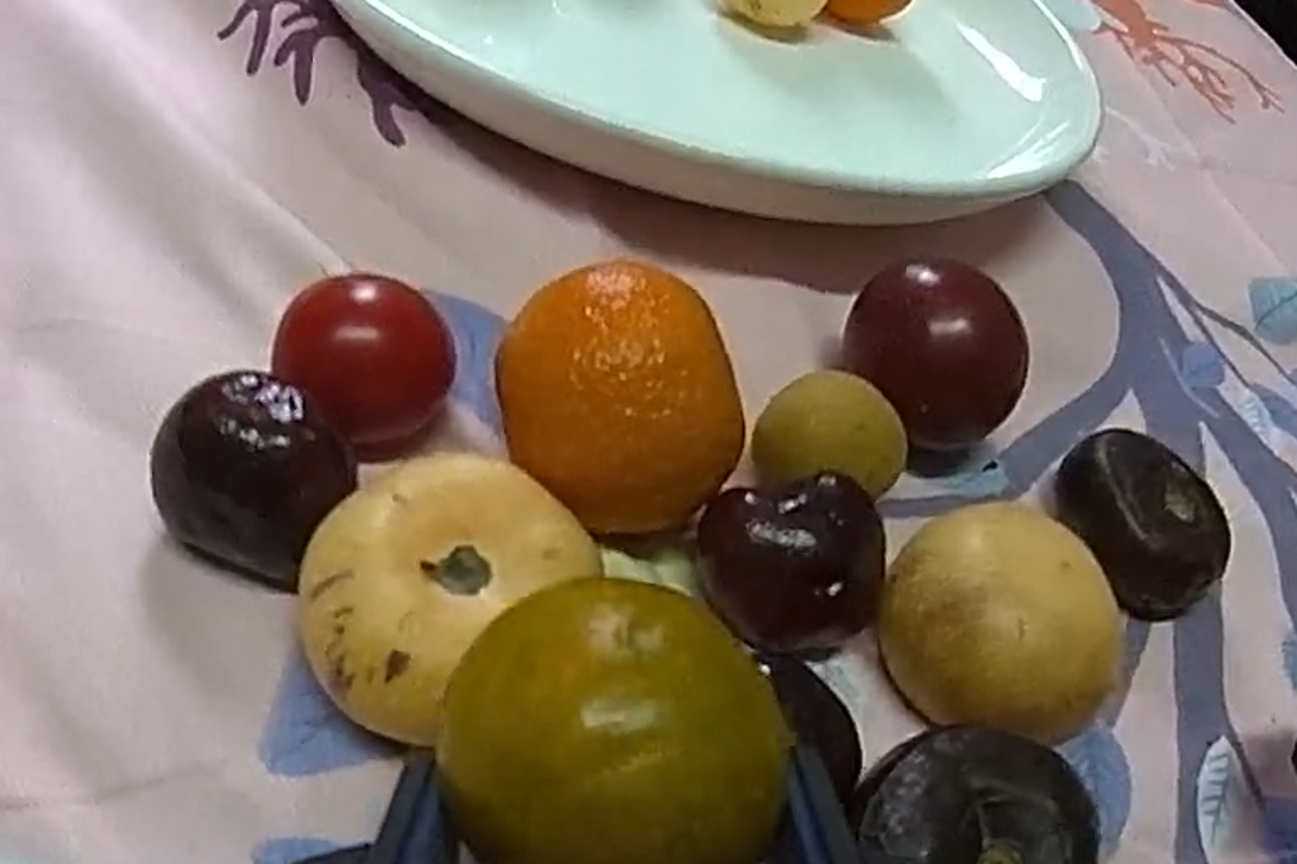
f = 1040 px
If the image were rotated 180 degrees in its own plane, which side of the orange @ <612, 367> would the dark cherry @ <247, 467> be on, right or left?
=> right
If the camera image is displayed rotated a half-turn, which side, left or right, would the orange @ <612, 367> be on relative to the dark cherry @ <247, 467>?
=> left
